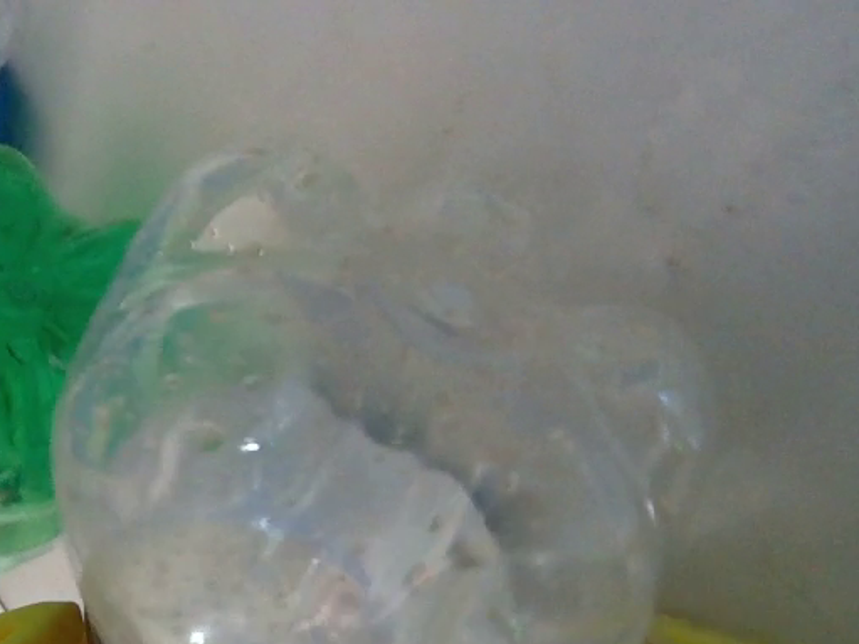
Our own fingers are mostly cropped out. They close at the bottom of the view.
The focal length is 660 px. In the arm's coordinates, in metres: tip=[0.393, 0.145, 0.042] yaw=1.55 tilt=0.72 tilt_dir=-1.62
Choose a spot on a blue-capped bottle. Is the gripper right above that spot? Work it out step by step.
Blue-capped bottle: pixel (370, 555)
Going straight down, the gripper lands at: (344, 639)
Offset right in the image ≈ 0.011 m
Offset up in the image ≈ 0.026 m
Image right, in the arm's axes = (cos(yaw), sin(yaw)) = (cos(1.55), sin(1.55)) = (0.021, 1.000)
Image up, in the arm's axes = (-sin(yaw), cos(yaw)) = (-1.000, 0.021)
Move = offset right × image right + offset up × image up = 0.011 × (0.021, 1.000) + 0.026 × (-1.000, 0.021) = (-0.026, 0.012) m
Target = tip + move = (0.393, 0.145) + (-0.026, 0.012) = (0.367, 0.157) m
Length of the move = √((-0.026)² + 0.012²) = 0.029 m
Lined up (within 0.02 m)? 0.029 ≥ 0.02, so no
